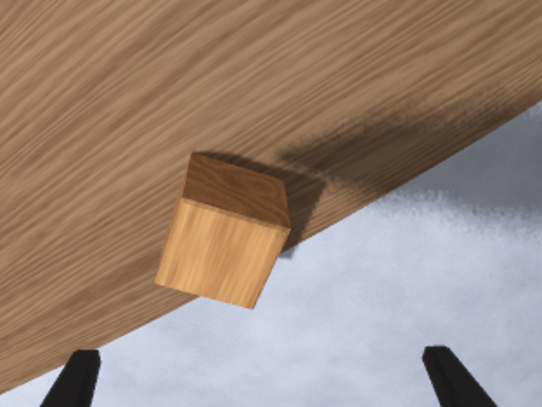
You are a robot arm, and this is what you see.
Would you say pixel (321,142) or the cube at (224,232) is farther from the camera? Pixel (321,142)
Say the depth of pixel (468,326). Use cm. 26.7 cm
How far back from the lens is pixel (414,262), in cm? 24.3 cm
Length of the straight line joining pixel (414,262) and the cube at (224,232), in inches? 4.2 in
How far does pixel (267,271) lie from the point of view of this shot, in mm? 191 mm
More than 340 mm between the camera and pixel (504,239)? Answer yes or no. No
